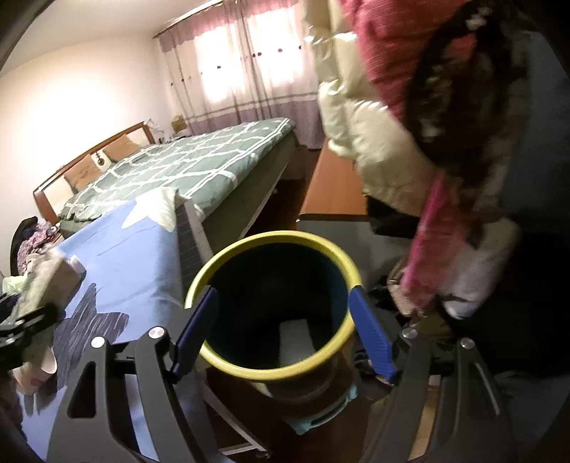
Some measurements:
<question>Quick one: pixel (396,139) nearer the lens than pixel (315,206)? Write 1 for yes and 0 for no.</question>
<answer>1</answer>
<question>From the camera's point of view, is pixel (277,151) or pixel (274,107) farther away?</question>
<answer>pixel (274,107)</answer>
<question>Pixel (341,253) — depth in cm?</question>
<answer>30.6 cm</answer>
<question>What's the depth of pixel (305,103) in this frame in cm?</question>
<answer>248.5 cm</answer>
